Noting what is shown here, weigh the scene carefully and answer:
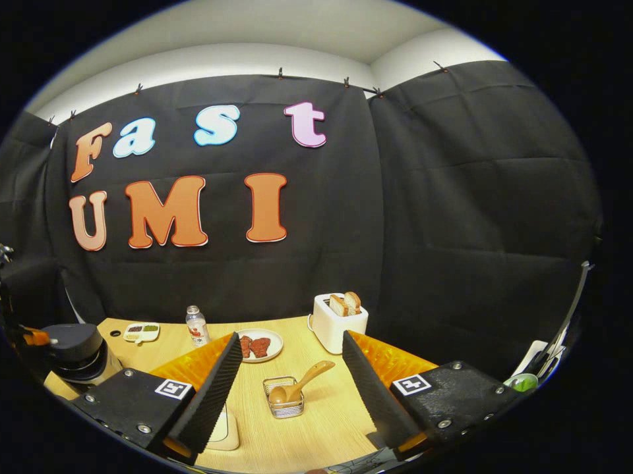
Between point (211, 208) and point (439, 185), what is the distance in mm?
930

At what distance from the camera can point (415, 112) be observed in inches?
31.43

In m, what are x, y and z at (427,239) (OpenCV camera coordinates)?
(0.469, 0.008, 0.799)

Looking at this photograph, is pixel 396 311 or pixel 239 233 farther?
pixel 396 311

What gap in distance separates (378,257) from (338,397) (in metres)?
0.764

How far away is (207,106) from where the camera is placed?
0.668m

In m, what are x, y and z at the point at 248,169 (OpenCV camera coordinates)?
(-0.267, -0.312, 0.775)

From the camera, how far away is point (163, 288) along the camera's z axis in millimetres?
686

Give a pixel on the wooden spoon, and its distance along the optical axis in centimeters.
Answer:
(302, 382), 30.0 centimeters

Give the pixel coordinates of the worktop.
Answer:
(326, 421)

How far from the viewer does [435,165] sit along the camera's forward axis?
29.87 inches

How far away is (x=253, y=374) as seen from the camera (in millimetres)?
442

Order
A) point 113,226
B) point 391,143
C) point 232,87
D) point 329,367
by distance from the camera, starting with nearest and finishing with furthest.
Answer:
point 329,367 < point 113,226 < point 232,87 < point 391,143

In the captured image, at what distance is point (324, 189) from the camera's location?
2.955 feet

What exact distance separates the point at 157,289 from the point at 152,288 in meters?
0.024

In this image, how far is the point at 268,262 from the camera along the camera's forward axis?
0.828 meters

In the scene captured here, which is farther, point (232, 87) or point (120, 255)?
point (232, 87)

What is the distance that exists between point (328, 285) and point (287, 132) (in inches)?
31.45

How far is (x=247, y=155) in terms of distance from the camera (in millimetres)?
768
